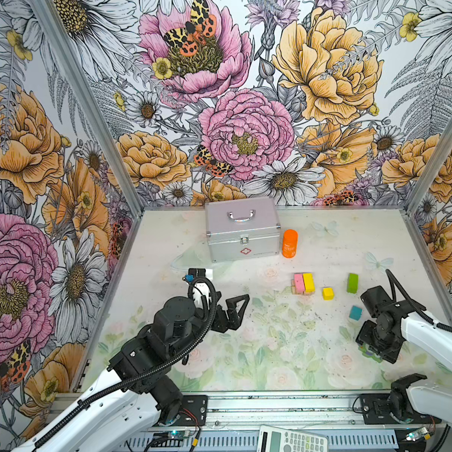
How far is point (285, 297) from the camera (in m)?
0.970
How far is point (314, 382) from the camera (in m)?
0.803
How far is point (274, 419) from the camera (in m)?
0.747
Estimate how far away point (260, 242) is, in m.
0.997
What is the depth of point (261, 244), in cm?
100.8
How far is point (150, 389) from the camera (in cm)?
65.2
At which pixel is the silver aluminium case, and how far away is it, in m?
(241, 229), 0.980 m
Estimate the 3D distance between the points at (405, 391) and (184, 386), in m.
0.566
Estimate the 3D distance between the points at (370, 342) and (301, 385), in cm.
22.5
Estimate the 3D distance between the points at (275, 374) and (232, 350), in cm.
14.2
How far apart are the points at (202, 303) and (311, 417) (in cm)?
42.4
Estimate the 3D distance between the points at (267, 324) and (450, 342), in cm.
52.3
